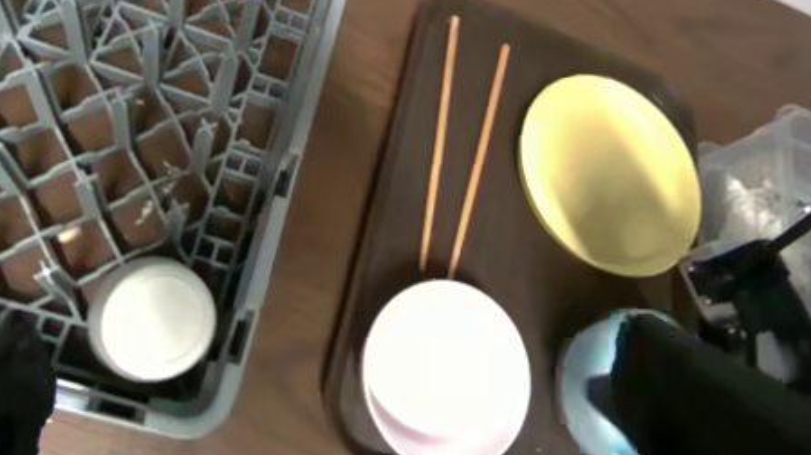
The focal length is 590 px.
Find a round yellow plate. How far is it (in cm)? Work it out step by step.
Location: (605, 159)
Edges: (535, 101), (685, 252)
Apparent size = √((685 - 535)² + (252 - 101)²) = 213 px
Physical size ≈ 18.3 cm
Distance = focal length · physical size / apparent size = 590 · 18.3 / 213 = 50.7 cm
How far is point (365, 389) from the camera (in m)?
0.379
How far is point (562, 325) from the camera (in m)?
0.467
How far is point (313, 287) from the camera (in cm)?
42.8
